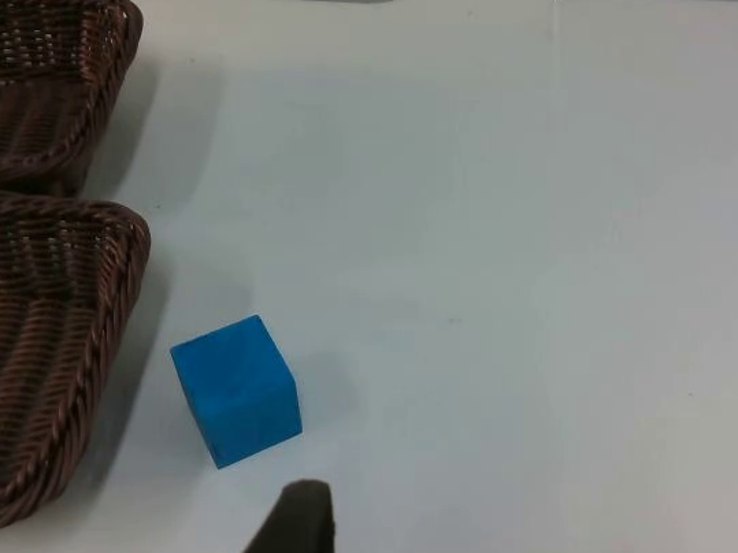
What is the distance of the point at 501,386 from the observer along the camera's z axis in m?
0.464

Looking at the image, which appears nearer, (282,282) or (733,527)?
(733,527)

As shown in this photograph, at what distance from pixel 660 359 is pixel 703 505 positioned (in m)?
0.091

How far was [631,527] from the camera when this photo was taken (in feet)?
1.337

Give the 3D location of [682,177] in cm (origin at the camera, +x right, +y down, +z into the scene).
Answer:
(21.4, -6.8, 57.8)

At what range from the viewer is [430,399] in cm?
45.9

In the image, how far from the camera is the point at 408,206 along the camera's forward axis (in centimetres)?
56.3

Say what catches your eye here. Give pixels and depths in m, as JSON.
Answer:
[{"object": "blue cube", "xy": [237, 390], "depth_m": 0.405}]

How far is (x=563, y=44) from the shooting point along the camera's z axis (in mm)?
687

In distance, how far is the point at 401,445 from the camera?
1.443 ft

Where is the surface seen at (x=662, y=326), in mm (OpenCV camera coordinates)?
(172, 30, 491)

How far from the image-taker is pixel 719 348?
0.480m

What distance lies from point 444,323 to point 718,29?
391mm

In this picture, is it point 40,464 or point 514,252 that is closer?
point 40,464

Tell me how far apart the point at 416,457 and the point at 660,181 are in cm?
27.5

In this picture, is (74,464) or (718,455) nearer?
(74,464)

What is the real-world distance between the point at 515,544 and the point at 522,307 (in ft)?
0.497

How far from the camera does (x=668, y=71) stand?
2.165ft
